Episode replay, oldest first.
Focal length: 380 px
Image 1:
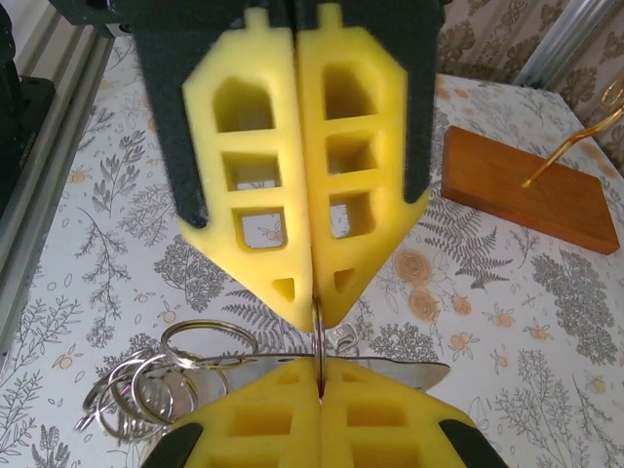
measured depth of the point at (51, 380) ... 0.251 m
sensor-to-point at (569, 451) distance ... 0.299 m
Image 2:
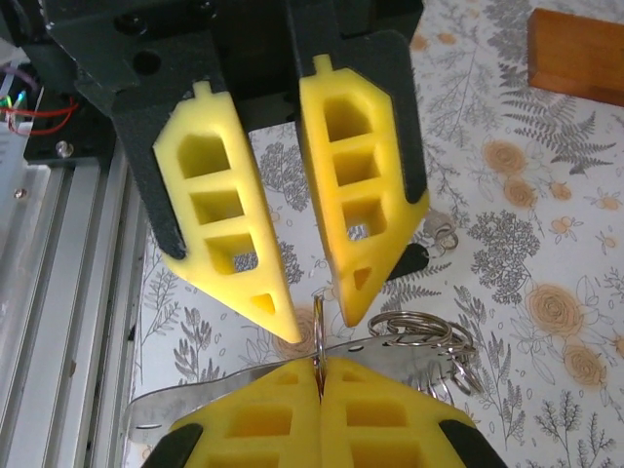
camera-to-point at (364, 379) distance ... 0.078 m
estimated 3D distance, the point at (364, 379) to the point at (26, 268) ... 0.305 m
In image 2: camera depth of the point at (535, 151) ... 0.363 m
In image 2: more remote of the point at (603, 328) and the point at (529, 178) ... the point at (529, 178)
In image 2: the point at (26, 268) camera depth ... 0.282 m
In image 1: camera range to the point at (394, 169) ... 0.076 m
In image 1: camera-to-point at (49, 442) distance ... 0.232 m
